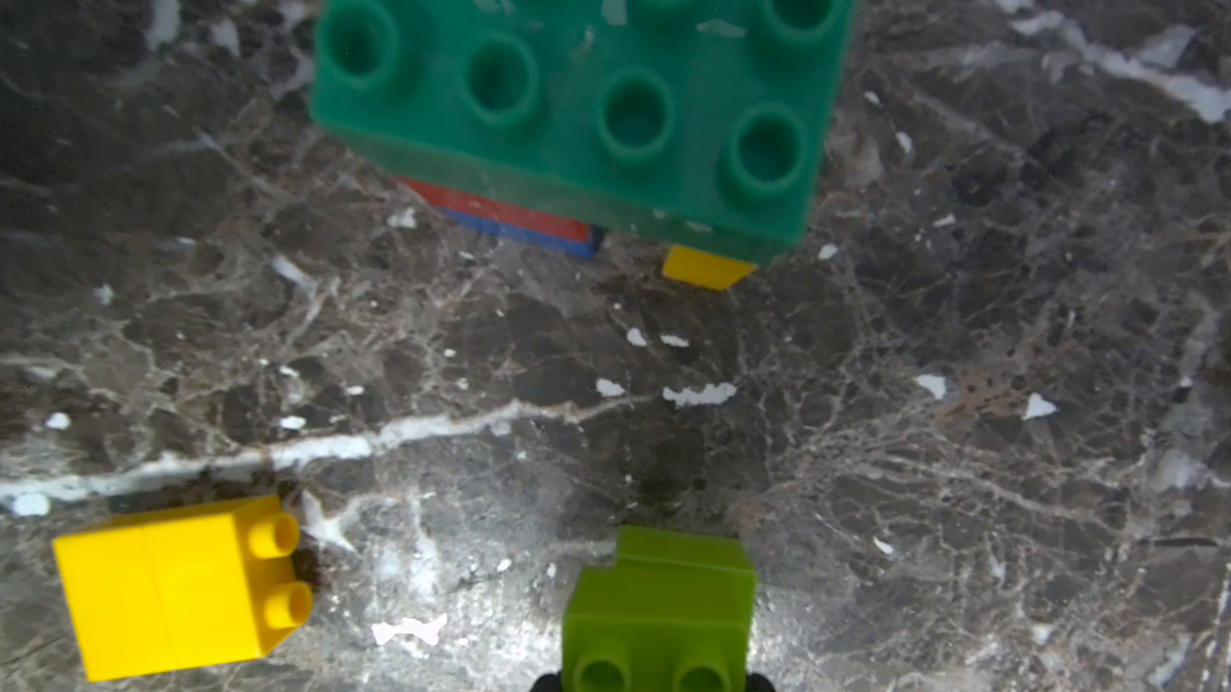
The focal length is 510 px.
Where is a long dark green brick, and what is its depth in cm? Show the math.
Pixel: (582, 87)
Endpoints: (320, 20), (826, 135)
Apparent size = sqrt((826 - 320)^2 + (135 - 20)^2) = 519 px
Real size ≈ 6.0 cm
Distance = focal length * real size / apparent size = 510 * 6.0 / 519 = 5.9 cm
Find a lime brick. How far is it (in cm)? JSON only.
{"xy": [660, 643], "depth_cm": 8.5}
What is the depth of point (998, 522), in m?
0.132
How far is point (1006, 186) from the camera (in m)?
0.123
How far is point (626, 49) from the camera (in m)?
0.061
